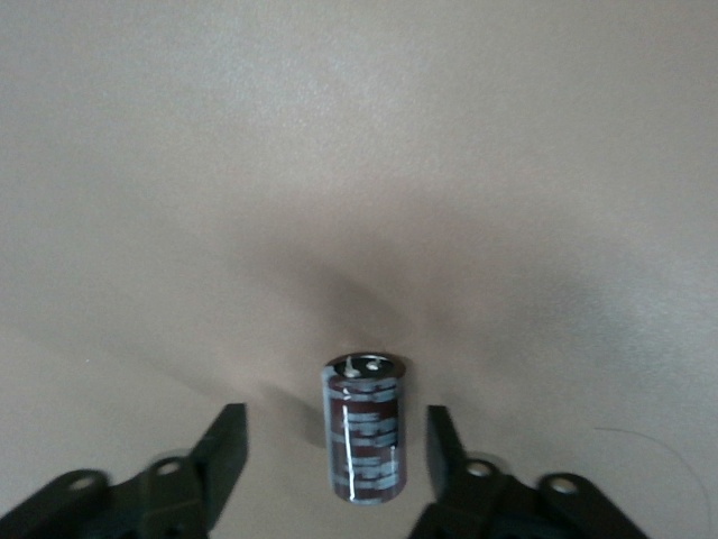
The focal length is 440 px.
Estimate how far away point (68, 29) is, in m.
0.158
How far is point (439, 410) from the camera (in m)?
0.151
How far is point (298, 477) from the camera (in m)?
0.183
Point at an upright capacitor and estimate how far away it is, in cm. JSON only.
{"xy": [366, 426], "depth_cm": 14.8}
